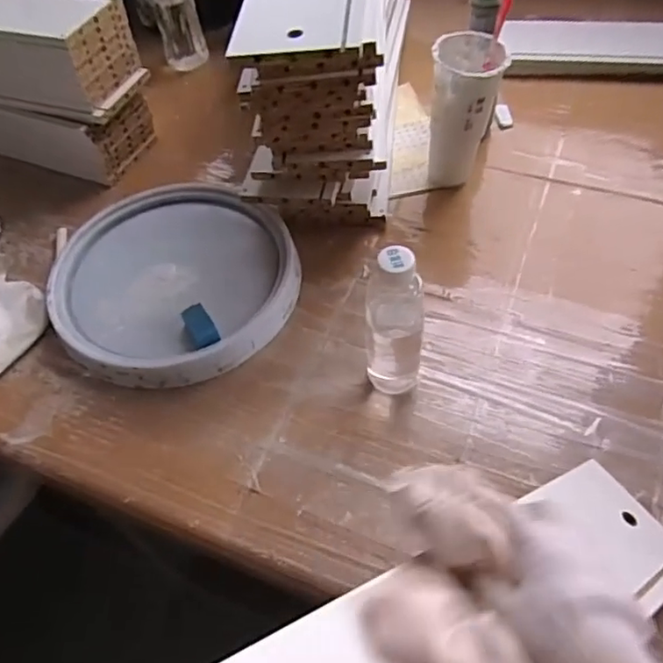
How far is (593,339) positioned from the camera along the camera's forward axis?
0.676 m

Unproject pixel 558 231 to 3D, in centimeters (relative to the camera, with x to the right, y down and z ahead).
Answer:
(29.4, -12.9, 77.0)

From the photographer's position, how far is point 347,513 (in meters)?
0.566

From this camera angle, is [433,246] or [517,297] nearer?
[517,297]

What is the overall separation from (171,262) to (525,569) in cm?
56.2

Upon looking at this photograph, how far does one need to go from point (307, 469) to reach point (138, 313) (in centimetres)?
28.6

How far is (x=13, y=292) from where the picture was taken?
754 mm

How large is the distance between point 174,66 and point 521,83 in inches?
24.27

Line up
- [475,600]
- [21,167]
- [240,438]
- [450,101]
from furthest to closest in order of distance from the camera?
[21,167], [450,101], [240,438], [475,600]

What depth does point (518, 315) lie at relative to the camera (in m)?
0.702

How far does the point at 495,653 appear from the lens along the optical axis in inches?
13.43

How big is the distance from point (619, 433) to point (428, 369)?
20.5 centimetres

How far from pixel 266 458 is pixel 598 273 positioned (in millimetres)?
459

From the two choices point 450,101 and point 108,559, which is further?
point 108,559

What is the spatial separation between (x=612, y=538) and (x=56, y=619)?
4.103 ft

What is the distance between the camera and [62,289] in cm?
72.7

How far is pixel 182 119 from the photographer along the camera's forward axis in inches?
43.58

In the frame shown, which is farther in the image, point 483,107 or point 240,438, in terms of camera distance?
point 483,107

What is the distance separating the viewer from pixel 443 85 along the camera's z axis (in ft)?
2.317

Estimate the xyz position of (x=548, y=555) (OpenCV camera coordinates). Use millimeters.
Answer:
(135, 139, 368)

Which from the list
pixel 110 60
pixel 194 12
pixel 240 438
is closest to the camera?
pixel 240 438

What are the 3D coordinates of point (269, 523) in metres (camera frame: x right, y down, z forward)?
(-0.059, 0.183, 0.567)

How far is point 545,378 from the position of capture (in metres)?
0.646
